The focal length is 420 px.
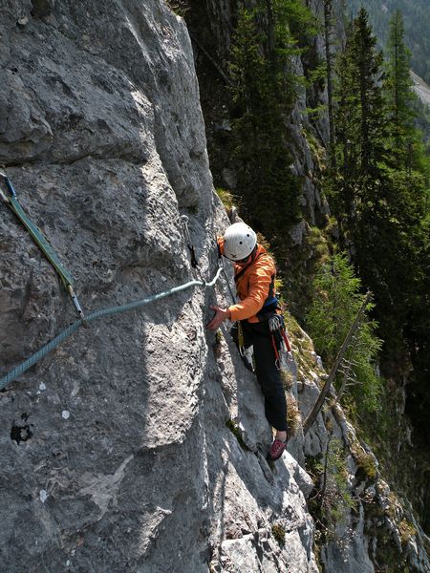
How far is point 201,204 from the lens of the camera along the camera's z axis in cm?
648

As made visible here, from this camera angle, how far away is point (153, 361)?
390 cm

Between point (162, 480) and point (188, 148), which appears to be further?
point (188, 148)

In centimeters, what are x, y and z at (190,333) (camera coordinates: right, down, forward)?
(-26, 51, 454)

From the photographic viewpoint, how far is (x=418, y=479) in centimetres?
2527

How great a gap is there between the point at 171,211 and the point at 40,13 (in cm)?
226

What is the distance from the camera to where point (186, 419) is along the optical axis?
396 centimetres

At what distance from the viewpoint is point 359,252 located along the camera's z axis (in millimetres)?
25406

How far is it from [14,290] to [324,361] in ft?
56.5

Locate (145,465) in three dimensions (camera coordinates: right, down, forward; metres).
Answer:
(-0.58, 1.51, 3.54)

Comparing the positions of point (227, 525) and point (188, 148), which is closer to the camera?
point (227, 525)

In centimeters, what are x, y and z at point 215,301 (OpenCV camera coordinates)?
(1, 22, 612)

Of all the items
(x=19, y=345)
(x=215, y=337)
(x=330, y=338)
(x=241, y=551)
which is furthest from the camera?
(x=330, y=338)

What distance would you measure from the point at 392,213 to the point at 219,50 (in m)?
13.8

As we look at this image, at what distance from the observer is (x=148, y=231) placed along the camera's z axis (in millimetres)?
4199

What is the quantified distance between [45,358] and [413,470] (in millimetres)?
27825

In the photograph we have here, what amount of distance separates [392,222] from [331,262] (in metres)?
8.06

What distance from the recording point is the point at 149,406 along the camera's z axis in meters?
3.69

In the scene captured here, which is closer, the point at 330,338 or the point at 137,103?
the point at 137,103

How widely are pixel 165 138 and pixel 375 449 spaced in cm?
1910

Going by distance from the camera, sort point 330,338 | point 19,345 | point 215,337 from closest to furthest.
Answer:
1. point 19,345
2. point 215,337
3. point 330,338

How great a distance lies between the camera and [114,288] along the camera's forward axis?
12.7 ft

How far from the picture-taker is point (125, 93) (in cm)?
460
